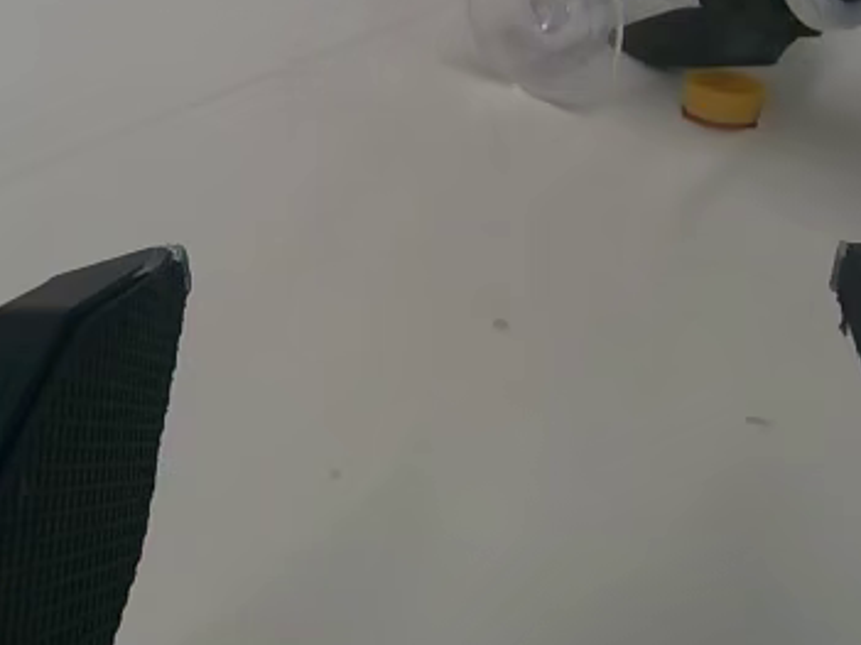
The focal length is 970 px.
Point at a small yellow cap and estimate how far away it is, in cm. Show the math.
Position in the image: (719, 101)
Opposite edges: (680, 100), (764, 100)
Size in pixels = 764 - 680 = 84 px
Physical size ~ 3.0 cm
Distance = focal length * physical size / size in pixels = 970 * 3.0 / 84 = 34.6 cm
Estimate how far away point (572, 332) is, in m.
0.266
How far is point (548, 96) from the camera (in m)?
0.371
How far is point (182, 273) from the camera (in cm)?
10.2
